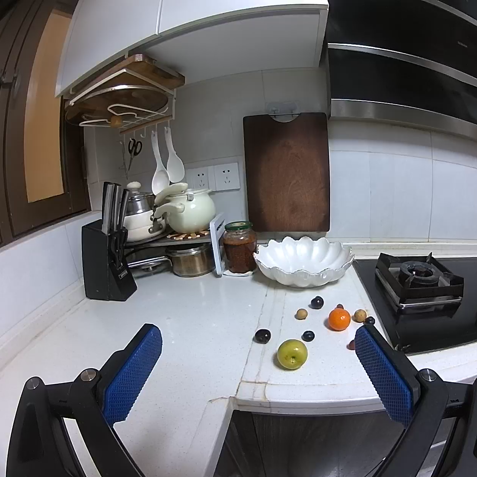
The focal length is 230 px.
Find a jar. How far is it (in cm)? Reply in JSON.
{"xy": [240, 248], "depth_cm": 67.0}
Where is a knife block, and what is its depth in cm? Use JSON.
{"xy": [107, 263], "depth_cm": 53.3}
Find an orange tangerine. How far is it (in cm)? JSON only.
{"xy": [339, 319], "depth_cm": 41.2}
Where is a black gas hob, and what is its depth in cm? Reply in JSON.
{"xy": [428, 297], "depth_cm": 43.1}
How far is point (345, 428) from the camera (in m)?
0.32
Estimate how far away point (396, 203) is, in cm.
69.2
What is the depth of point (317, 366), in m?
0.34
